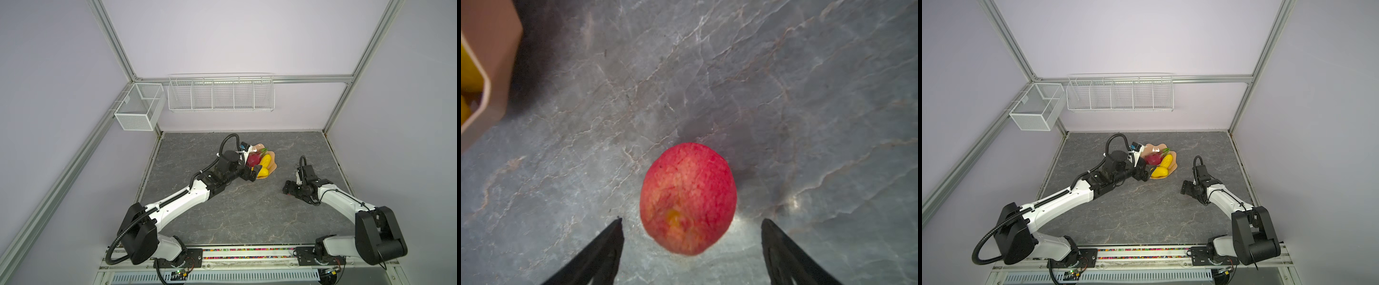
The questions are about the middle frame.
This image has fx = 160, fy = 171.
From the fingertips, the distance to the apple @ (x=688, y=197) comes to 34mm.
